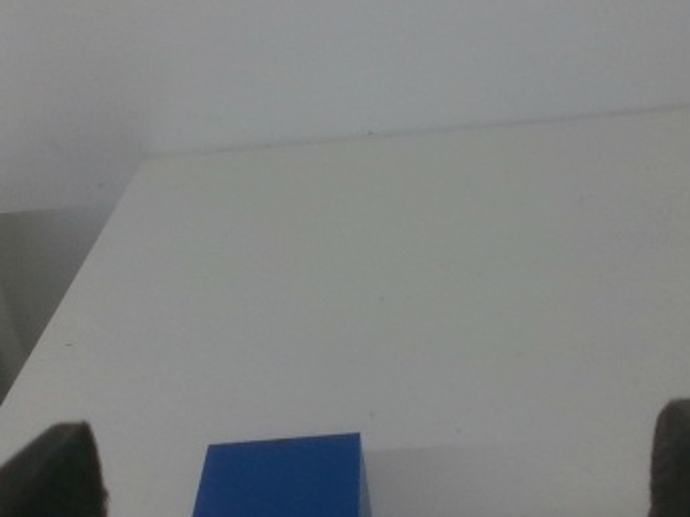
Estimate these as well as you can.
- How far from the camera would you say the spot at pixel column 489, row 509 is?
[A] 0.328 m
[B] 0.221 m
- A
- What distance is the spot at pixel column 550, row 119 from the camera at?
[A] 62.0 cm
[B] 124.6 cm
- A
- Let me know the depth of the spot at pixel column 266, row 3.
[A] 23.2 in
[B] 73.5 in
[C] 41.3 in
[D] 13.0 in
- A
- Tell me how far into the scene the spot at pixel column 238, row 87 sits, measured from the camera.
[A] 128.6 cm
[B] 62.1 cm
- B
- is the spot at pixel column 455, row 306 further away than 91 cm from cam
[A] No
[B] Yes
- A
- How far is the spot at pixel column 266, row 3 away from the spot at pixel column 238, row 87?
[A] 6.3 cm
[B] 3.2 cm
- A
